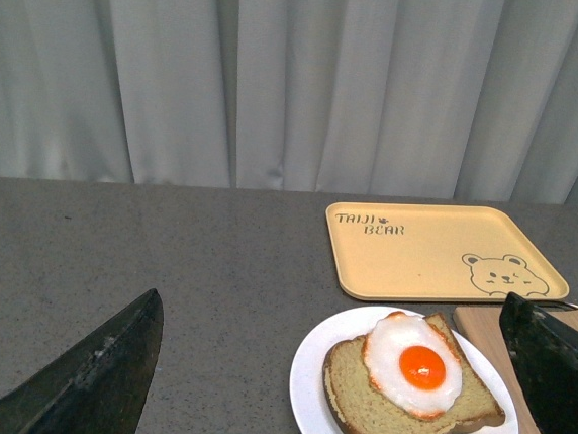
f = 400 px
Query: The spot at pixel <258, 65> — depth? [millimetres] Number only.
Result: 613
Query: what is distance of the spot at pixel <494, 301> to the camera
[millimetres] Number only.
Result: 515
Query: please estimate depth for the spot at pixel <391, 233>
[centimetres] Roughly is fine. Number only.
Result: 63
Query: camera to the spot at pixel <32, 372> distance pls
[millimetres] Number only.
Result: 389
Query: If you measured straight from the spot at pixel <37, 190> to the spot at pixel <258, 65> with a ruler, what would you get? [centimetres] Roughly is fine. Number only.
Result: 44
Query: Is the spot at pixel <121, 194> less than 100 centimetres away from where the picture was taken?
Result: Yes
